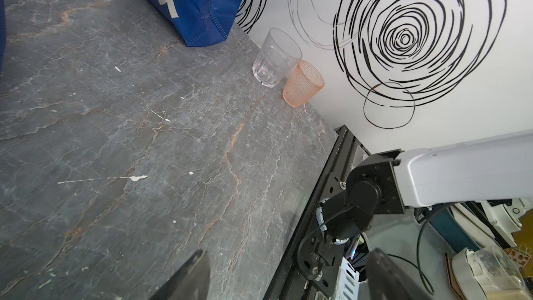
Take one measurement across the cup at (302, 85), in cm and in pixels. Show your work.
Actual span ≈ 6.8 cm
Endpoints: (289, 76), (315, 95)
Span in the image = √((315 − 289)² + (95 − 76)²) = 32 px
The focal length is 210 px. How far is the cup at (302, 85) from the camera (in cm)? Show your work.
Distance from the camera = focal length × actual span / span in the image = 210 × 6.8 / 32 = 44.6 cm
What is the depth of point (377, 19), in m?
0.474
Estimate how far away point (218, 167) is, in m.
0.295
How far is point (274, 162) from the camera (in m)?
0.367
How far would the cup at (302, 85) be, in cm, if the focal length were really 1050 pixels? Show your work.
Distance from the camera = focal length × actual span / span in the image = 1050 × 6.8 / 32 = 223.1 cm
